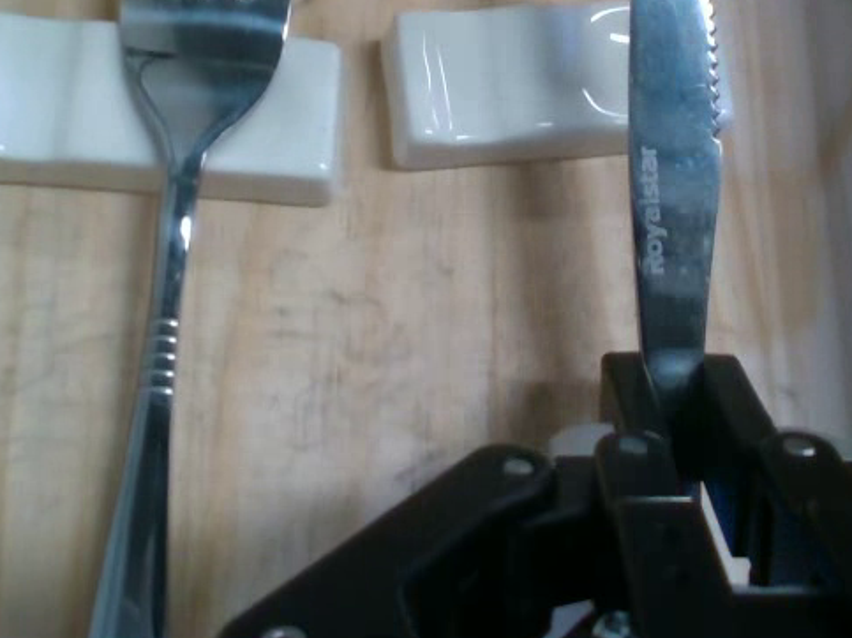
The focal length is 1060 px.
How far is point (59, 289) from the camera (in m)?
0.22
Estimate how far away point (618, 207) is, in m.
0.24
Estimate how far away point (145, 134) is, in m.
0.21
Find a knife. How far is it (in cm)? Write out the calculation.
Position in the image: (672, 171)
Edge pixels: (630, 117), (720, 117)
Apparent size = 720 − 630 = 90 px
Physical size ≈ 1.5 cm
Depth = focal length × physical size / apparent size = 1060 × 1.5 / 90 = 17.7 cm
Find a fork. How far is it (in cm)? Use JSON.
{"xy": [187, 171], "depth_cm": 21.4}
